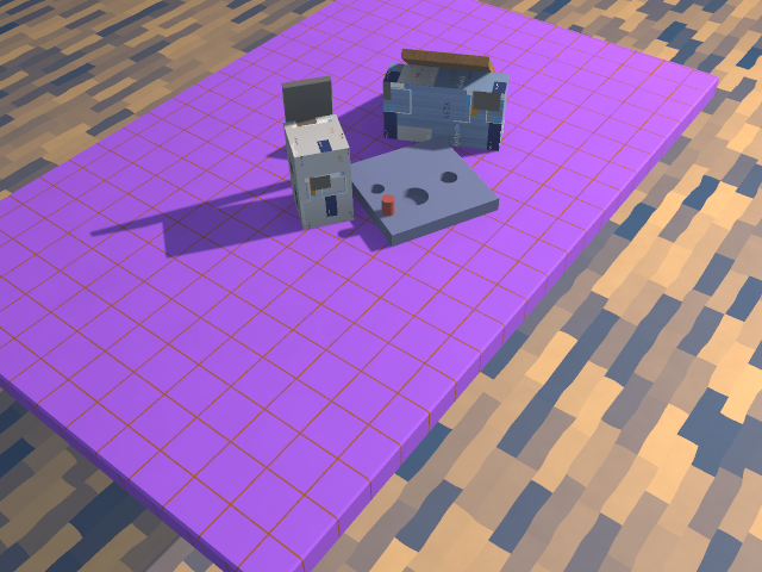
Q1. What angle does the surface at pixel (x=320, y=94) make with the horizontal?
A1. ~78°

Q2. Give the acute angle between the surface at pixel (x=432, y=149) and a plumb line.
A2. ~90°

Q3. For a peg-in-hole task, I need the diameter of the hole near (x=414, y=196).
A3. ~2.7 centimetres

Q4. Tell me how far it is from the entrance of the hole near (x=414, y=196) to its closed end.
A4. ~0.9 centimetres

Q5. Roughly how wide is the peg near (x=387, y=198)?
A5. ~1.3 centimetres

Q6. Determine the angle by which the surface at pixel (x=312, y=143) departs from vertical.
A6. ~90°

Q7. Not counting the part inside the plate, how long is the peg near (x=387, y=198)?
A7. ~1.7 centimetres

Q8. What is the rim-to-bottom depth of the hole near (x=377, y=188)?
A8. ~1.1 centimetres

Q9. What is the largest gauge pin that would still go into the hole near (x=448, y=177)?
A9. ~1.9 centimetres

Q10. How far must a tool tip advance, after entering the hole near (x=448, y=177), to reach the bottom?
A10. ~0.9 centimetres

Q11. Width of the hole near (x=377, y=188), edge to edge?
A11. ~1.5 centimetres

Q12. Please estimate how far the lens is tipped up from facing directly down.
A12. ~44°

